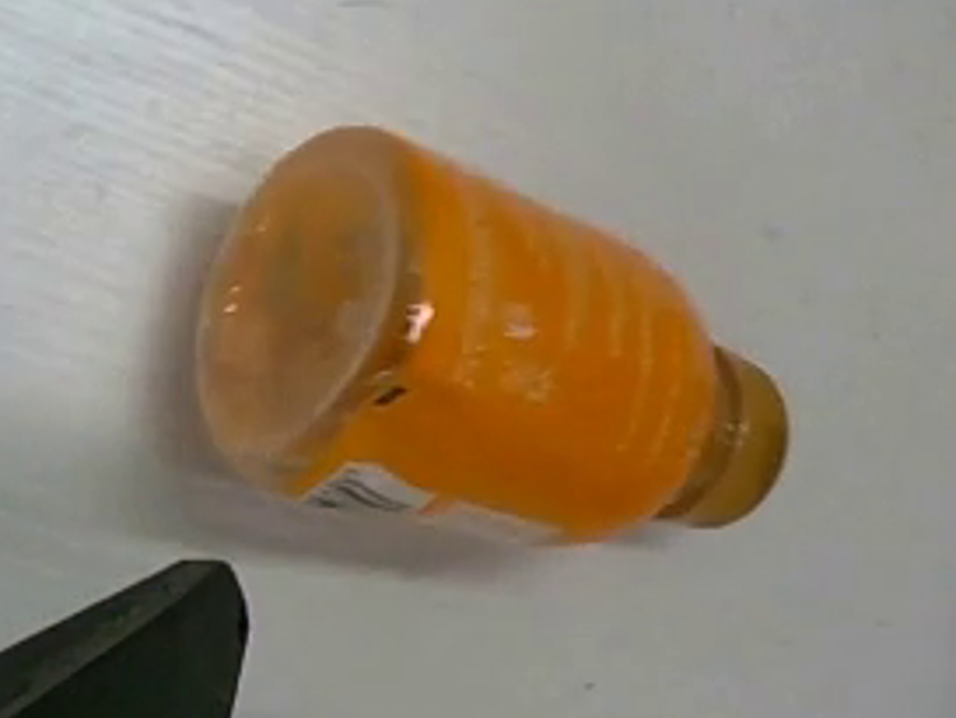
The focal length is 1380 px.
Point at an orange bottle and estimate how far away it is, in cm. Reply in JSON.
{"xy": [425, 344], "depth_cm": 21.0}
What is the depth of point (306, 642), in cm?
27.8
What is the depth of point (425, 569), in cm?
29.2
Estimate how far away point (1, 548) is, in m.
0.247
